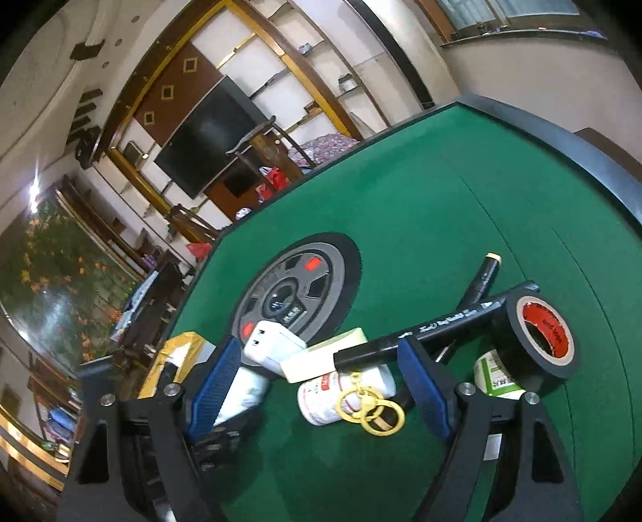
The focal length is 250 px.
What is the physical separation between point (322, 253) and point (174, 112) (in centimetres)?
251.6

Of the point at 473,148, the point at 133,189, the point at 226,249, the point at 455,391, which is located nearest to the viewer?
the point at 455,391

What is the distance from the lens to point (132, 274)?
265.9 centimetres

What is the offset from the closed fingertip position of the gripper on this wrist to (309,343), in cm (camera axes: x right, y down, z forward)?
(-1.1, 3.4, 10.4)

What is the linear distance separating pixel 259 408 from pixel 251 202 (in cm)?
249.7

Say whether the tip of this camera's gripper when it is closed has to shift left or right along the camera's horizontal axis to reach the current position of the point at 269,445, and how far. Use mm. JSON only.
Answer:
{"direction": "left", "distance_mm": 45}

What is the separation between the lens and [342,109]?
1.706 m

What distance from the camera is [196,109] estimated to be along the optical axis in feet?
5.464

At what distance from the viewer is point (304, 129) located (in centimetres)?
193.4

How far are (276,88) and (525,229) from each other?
2.208m

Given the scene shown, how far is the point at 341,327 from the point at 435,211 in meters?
0.159

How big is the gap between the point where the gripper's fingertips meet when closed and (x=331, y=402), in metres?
0.046

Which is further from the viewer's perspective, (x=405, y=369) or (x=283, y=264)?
(x=283, y=264)

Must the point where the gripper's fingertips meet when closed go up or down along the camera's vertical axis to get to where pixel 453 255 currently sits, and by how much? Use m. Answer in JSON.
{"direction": "up", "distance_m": 0.050}

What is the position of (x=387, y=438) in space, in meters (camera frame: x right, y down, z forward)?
(0.044, 0.109, 0.129)

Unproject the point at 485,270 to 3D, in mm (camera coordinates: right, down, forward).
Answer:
(117, 0, 146)

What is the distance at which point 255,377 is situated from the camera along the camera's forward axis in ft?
0.690

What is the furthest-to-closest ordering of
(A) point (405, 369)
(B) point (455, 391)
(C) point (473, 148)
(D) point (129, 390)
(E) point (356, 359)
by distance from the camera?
(D) point (129, 390)
(C) point (473, 148)
(E) point (356, 359)
(A) point (405, 369)
(B) point (455, 391)

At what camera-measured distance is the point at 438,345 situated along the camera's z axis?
0.133 metres

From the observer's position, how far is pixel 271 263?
0.403 metres

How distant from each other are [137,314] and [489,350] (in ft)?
6.397

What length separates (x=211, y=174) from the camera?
216.4 cm

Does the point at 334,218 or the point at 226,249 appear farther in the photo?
the point at 226,249

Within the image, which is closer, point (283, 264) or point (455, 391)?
point (455, 391)

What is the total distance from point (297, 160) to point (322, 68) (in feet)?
2.940

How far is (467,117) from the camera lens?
336 millimetres

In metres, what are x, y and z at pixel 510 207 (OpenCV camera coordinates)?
(0.181, -0.060, 0.176)
